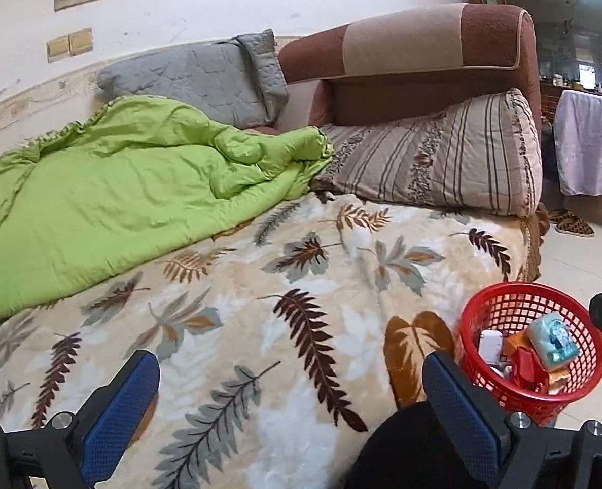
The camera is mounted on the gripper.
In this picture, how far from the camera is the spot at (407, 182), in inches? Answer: roughly 26.8 in
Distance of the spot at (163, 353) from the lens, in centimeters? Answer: roughly 36.0 cm
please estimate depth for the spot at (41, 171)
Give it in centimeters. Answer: roughly 59.8 cm
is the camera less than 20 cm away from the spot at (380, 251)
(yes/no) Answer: no
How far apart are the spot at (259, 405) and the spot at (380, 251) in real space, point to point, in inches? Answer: roughly 13.2 in
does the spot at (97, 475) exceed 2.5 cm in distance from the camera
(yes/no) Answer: yes
